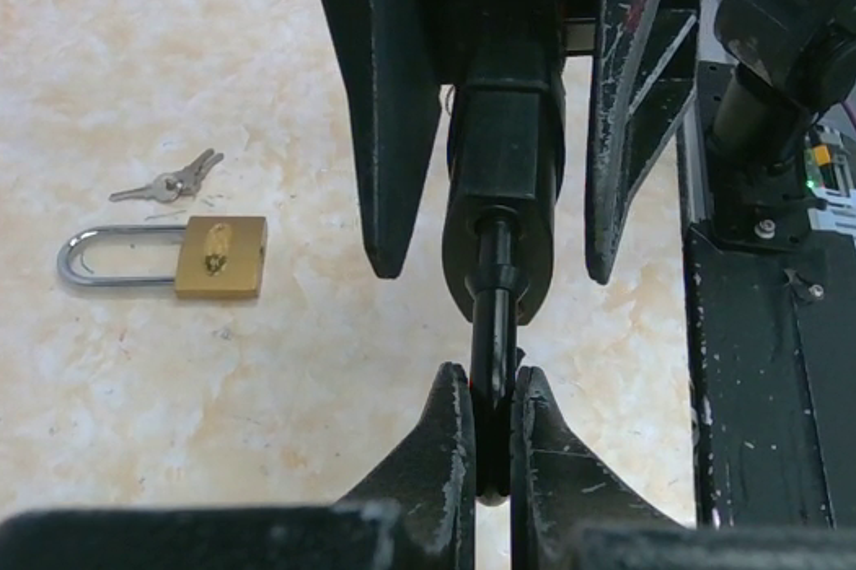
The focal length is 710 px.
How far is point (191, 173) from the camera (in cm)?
46.1
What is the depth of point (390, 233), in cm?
17.2
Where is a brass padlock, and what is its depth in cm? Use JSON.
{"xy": [219, 272], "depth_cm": 40.6}
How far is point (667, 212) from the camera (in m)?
0.486
